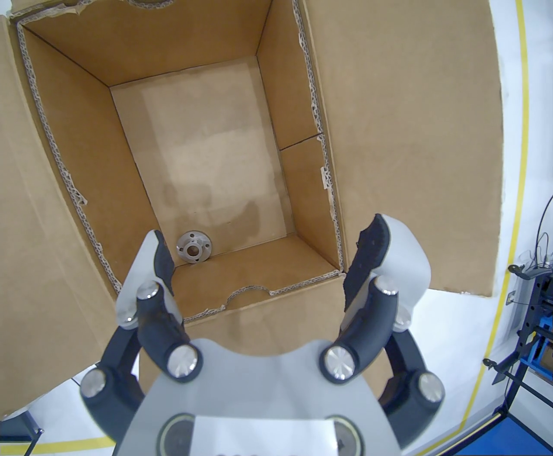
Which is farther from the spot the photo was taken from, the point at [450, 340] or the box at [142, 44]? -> the point at [450, 340]
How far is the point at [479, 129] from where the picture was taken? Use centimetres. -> 11.8 cm
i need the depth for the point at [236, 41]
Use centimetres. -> 25.0 cm
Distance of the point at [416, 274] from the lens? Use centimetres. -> 7.9 cm
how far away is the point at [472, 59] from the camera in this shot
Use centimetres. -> 10.6 cm
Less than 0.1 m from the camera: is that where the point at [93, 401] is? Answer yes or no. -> yes
